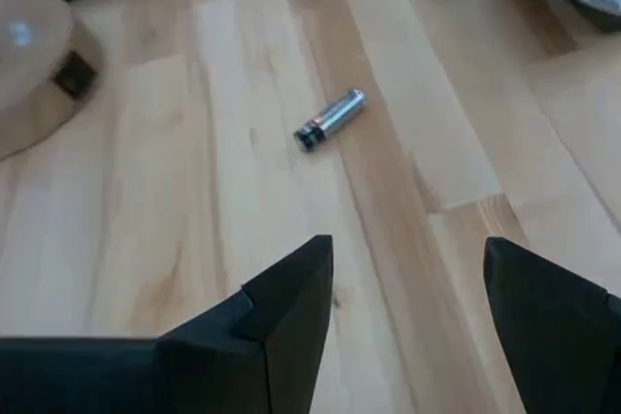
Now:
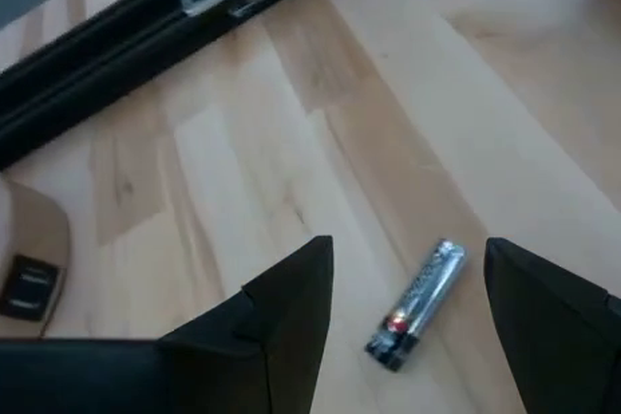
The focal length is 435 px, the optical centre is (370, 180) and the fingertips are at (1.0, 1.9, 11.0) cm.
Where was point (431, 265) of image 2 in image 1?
[343, 98]
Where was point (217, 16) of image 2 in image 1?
out of view
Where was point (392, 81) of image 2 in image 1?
[353, 6]
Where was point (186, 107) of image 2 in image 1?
out of view
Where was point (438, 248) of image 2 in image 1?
[350, 90]
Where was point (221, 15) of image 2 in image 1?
out of view
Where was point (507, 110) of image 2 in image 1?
[416, 36]
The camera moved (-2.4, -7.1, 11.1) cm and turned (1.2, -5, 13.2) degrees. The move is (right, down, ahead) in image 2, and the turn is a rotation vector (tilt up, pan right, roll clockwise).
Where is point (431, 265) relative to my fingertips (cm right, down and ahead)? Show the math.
Match in image 1: (343, 98)
Lens distortion: small
With the camera's turn undone = (343, 98) rotated by (-1.2, 5, -13.2) degrees = (364, 112)
Disparity in y = 112 - 265 = -153 px
Pixels from centre = 112 - 180 = -68 px
Depth = (focal length * move down - pixels from centre * move ahead) / disparity = (435 * (-7.1) - (-68) * 11.1) / (-153) = (-3088.5 - (-754.8)) / (-153) = -2333.7 / (-153) = 15.3 cm
Right of the camera = (x - centre x) * depth / focal length = (431 - 370) * 15.3 / 435 = 2.1 cm
Down from the camera = (y - centre y) * depth / focal length = (265 - 180) * 15.3 / 435 = 3.0 cm
From the fingertips = (right, down, depth) - fingertips = (2.1, 3.0, 15.3) - (1.0, 1.9, 11.0) = (1.1, 1.1, 4.3) cm
Is that point where the fingertips would close? no
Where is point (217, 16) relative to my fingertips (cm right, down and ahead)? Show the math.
Match in image 1: out of view, so can't triangulate
Estimated depth: about 27.3 cm
Right of the camera = (x - centre x) * depth / focal length = (217 - 370) * 27.3 / 435 = -9.6 cm
Down from the camera = (y - centre y) * depth / focal length = (16 - 180) * 27.3 / 435 = -10.3 cm
From the fingertips = (right, down, depth) - fingertips = (-9.6, -10.3, 27.3) - (1.0, 1.9, 11.0) = (-10.6, -12.2, 16.3) cm
Is that point where the fingertips would close? no
